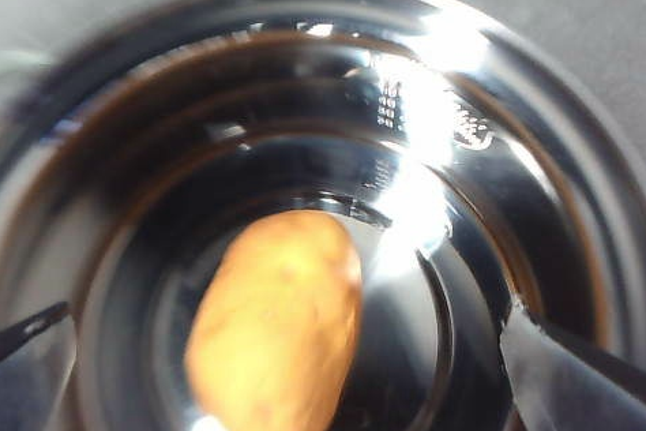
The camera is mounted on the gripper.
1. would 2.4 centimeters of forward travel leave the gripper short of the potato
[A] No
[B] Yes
B
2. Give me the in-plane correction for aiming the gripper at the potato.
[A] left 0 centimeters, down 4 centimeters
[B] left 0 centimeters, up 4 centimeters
A
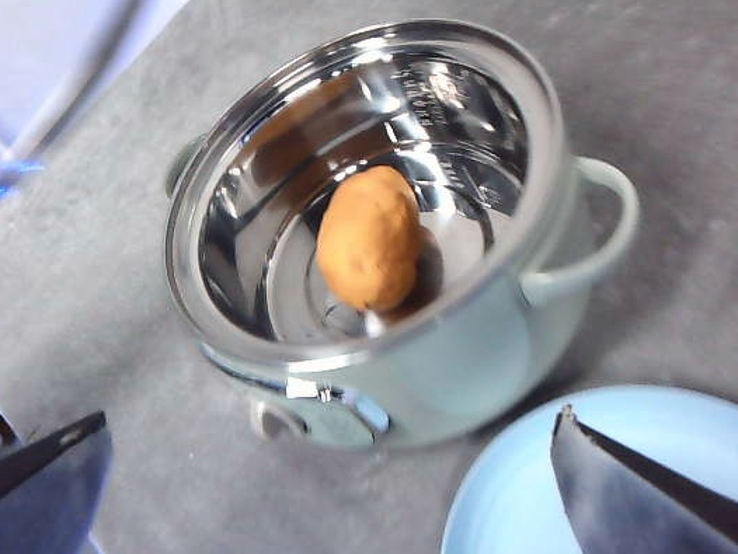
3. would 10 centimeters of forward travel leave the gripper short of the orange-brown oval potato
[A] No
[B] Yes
B
